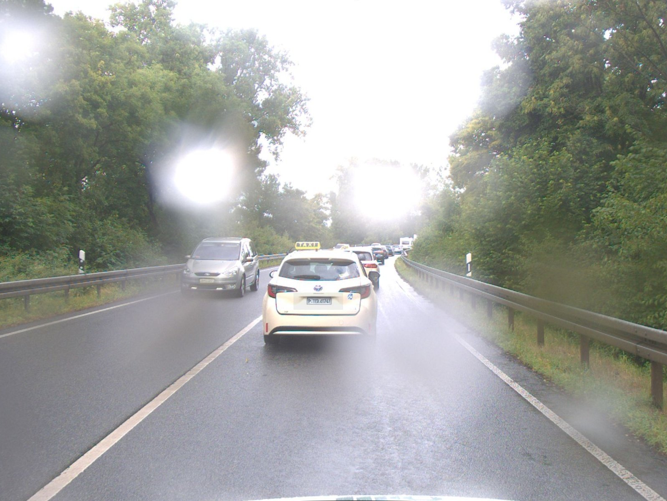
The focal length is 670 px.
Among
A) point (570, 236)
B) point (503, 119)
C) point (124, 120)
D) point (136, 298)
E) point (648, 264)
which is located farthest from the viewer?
point (124, 120)

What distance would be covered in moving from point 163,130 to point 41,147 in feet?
18.0

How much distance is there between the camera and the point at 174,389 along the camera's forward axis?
7.30 meters

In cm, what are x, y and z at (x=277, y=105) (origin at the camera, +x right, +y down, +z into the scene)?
(-594, -1465, 7181)

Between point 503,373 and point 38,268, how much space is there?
1333 cm

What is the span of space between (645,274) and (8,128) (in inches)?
706

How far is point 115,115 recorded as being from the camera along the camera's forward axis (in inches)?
976

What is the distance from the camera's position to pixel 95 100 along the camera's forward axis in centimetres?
2355

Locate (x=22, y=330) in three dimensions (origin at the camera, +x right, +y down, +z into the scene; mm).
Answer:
(-5424, 1330, 11923)

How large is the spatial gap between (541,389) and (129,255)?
21808 mm

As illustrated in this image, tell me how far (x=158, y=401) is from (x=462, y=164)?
23.5 m

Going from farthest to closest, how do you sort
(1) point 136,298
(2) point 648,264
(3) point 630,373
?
(1) point 136,298 > (2) point 648,264 > (3) point 630,373

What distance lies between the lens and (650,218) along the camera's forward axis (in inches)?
413

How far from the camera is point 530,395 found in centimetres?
708

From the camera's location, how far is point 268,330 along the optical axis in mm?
9707

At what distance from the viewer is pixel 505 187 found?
1789 cm

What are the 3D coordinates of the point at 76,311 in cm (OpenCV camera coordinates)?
(-581, 132, 1544)

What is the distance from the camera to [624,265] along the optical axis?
417 inches

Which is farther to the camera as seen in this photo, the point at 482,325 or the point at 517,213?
the point at 517,213

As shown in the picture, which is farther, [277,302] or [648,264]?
[648,264]

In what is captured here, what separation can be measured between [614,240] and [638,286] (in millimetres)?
2002

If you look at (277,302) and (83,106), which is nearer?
(277,302)

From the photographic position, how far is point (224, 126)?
34597 millimetres
